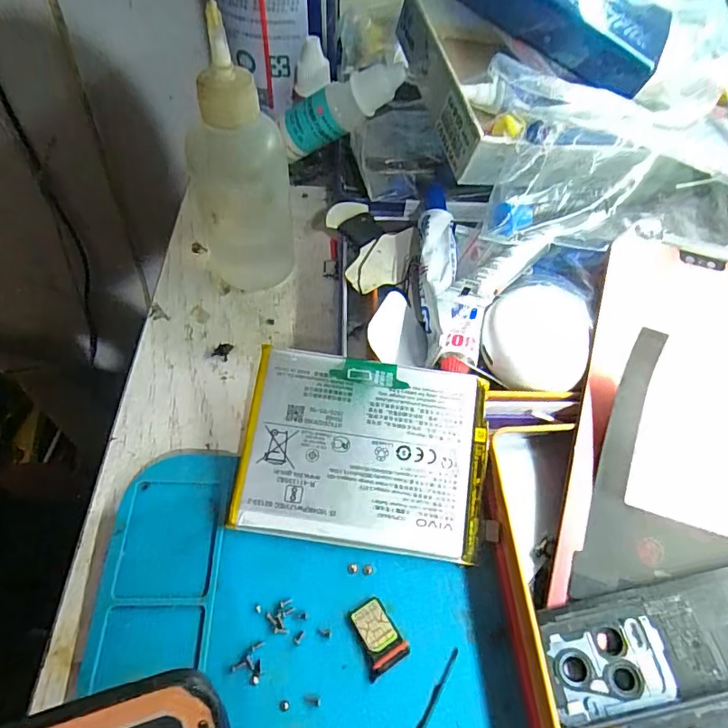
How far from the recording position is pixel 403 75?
238 mm

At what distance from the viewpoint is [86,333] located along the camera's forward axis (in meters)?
0.873

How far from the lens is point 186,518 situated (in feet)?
0.539

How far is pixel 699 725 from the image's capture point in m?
0.129

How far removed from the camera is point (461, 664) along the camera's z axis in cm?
14.6

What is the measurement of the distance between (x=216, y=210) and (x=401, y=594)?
0.147 meters

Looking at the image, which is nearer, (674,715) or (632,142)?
(674,715)

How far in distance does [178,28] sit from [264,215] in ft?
1.296

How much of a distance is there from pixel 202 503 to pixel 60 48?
0.528m

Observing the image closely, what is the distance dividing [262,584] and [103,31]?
624mm

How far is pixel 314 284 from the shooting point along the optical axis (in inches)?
9.03

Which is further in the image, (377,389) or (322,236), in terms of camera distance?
(322,236)

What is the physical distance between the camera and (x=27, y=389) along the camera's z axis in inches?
28.72

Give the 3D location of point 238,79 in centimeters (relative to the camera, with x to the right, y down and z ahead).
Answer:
(-4.0, -9.1, 16.1)

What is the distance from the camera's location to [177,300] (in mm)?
219

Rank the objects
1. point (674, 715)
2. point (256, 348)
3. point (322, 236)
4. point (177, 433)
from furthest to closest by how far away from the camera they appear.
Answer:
point (322, 236) > point (256, 348) > point (177, 433) > point (674, 715)

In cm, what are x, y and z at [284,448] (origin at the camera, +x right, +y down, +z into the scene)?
(-2.6, 2.8, 16.7)

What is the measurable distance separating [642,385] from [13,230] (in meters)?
0.798

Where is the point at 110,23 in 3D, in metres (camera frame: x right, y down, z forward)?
(-0.261, -0.351, 0.520)

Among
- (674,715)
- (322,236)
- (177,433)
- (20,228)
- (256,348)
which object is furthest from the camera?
(20,228)

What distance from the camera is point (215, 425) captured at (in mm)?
186

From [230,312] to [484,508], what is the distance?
0.130 metres
